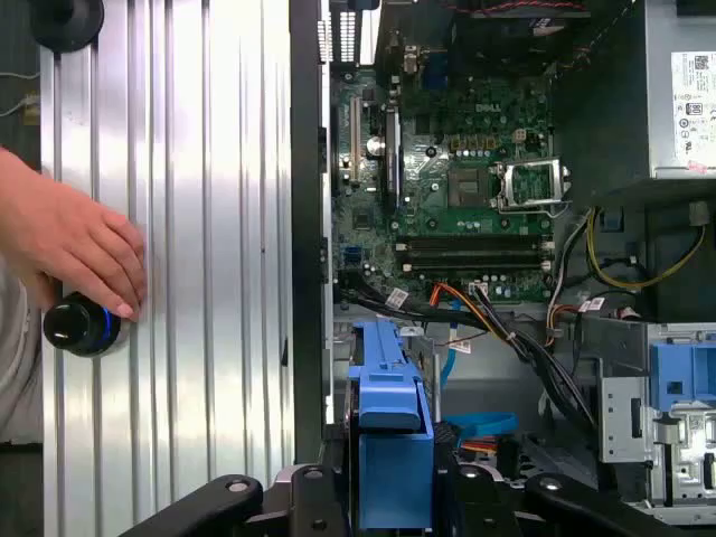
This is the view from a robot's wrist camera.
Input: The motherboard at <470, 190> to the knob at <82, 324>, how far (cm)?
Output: 40.2
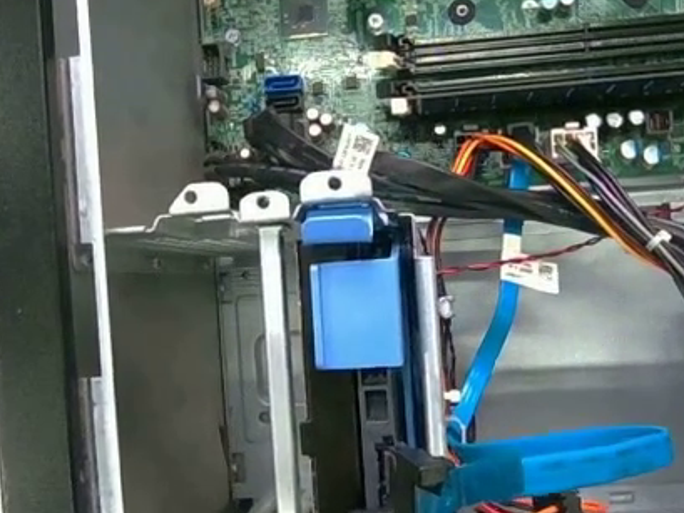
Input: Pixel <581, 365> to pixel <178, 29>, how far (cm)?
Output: 23.0
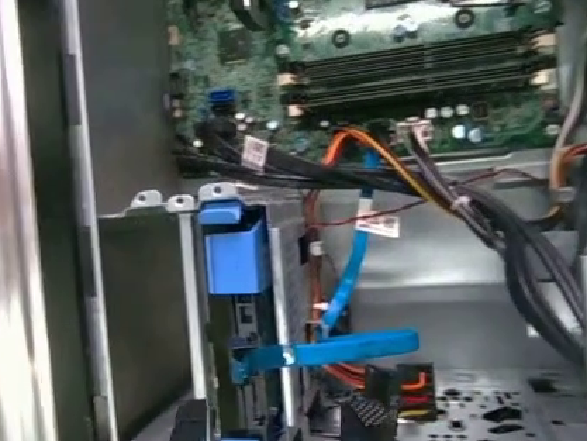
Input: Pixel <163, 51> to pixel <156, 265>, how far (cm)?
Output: 14.5
